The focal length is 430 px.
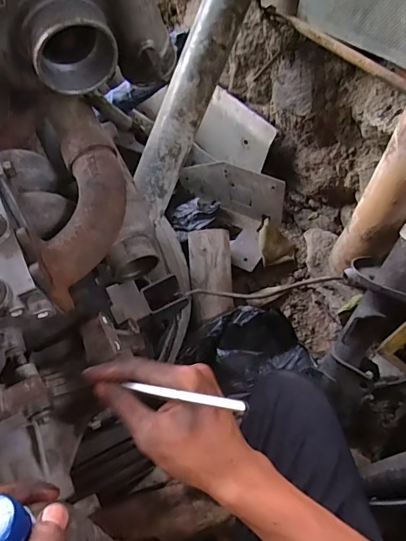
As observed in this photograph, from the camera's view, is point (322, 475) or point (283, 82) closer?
point (322, 475)

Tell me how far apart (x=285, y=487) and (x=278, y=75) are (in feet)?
2.414

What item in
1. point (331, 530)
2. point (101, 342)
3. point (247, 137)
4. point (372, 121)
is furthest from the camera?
point (247, 137)

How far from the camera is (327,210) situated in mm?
934

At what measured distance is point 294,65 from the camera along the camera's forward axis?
0.783 m

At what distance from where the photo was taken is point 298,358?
81.2cm

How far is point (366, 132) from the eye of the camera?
753mm

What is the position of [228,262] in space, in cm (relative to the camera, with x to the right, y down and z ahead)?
(5.0, -1.7, 86.4)

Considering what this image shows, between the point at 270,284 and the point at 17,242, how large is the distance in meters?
0.658

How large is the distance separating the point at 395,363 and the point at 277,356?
0.222 m

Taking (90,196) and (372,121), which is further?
(372,121)

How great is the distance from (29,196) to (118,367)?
7.18 inches

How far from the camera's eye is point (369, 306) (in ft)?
2.217

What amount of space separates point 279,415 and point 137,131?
2.553 ft

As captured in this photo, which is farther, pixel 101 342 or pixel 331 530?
pixel 101 342

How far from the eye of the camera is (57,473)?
364mm

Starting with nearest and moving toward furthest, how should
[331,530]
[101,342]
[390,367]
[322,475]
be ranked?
[331,530]
[101,342]
[322,475]
[390,367]

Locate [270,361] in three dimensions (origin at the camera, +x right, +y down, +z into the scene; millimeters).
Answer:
(132, 176, 833)

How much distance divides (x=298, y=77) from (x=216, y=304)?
450 millimetres

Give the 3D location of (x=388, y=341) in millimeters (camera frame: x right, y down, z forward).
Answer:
(349, 134, 807)

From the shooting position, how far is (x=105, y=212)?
38.2cm

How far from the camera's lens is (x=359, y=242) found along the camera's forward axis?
725 mm

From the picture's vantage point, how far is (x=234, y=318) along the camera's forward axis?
0.817 metres
